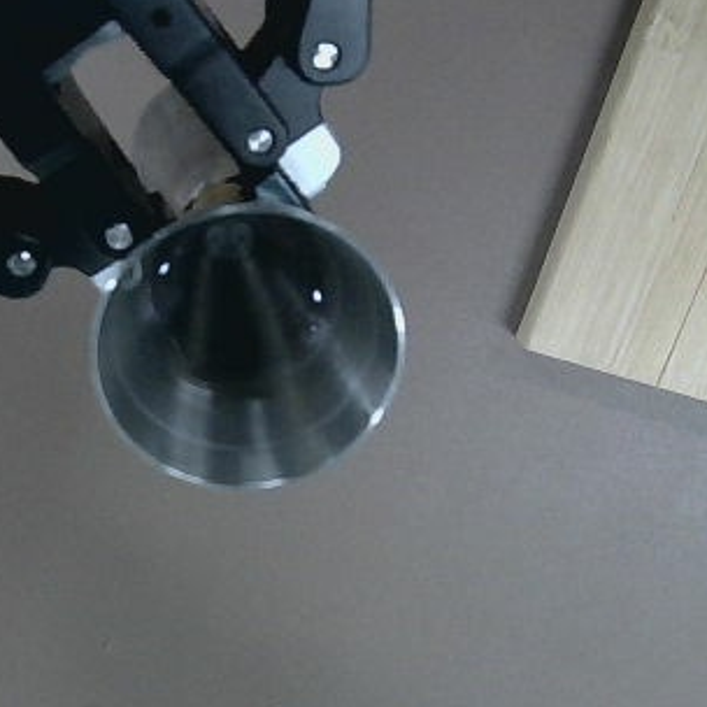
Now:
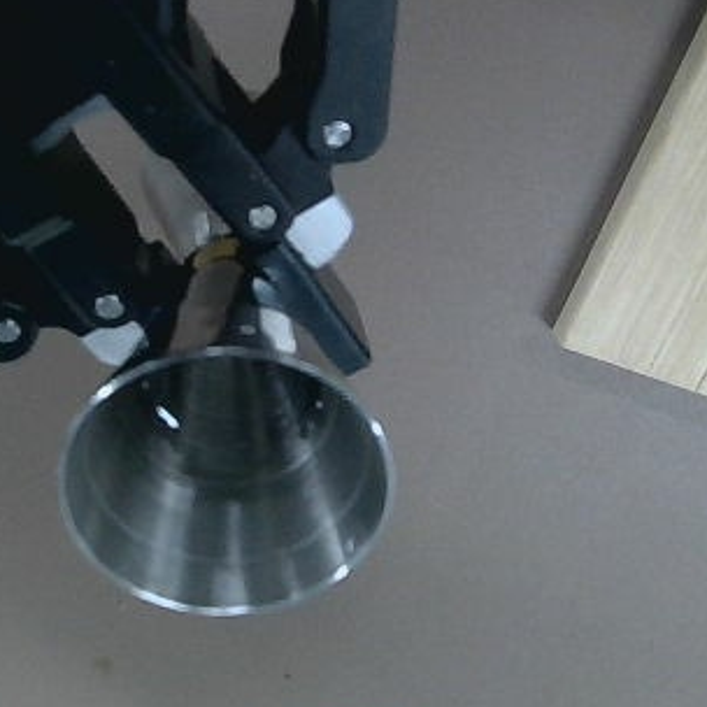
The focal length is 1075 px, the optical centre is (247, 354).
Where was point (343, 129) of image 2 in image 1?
[331, 51]
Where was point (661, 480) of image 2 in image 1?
[632, 480]
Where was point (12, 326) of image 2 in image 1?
[28, 259]
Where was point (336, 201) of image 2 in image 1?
[325, 129]
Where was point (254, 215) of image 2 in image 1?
[252, 138]
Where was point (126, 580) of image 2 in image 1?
[154, 458]
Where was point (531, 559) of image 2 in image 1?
[513, 569]
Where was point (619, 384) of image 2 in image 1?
[583, 387]
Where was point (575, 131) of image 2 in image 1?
[522, 143]
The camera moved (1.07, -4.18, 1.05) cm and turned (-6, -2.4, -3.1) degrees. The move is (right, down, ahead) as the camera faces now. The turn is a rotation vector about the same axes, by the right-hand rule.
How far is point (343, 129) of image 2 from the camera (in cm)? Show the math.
Match in image 1: (331, 51)
Lens distortion: small
Without the rotation = (331, 51) rotated by (6, 2.4, 3.1) degrees = (400, -70)
Shift in y = -70 - 129 = -199 px
Pixels from centre = -70 - 354 = -424 px
Depth = (focal length * move down - pixels from centre * move ahead) / shift = (1075 * (-4.18) - (-424) * 1.05) / (-199) = (-4493.5 - (-445.2)) / (-199) = -4048.3 / (-199) = 20.3 cm
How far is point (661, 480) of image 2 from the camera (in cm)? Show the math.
Match in image 1: (632, 480)
Lens distortion: small
Without the rotation = (632, 480) rotated by (6, 2.4, 3.1) degrees = (676, 390)
Shift in y = 390 - 480 = -90 px
Pixels from centre = 390 - 354 = 36 px
Depth = (focal length * move down - pixels from centre * move ahead) / shift = (1075 * (-4.18) - 36 * 1.05) / (-90) = (-4493.5 - 37.8) / (-90) = -4531.3 / (-90) = 50.3 cm
